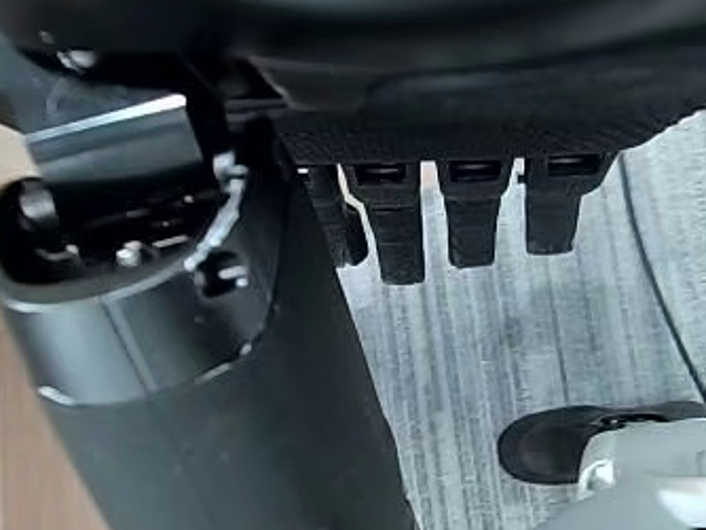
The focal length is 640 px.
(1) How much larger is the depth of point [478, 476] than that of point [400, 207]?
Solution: approx. 19.2 inches
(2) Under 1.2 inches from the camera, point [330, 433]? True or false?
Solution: false
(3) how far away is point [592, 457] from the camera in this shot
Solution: approx. 14.8 inches
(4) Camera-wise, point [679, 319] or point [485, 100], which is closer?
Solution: point [485, 100]
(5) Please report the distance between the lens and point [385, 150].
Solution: approx. 3.0 inches
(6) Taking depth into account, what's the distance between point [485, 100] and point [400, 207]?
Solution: approx. 2.7 inches
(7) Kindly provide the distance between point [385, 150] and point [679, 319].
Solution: approx. 22.7 inches
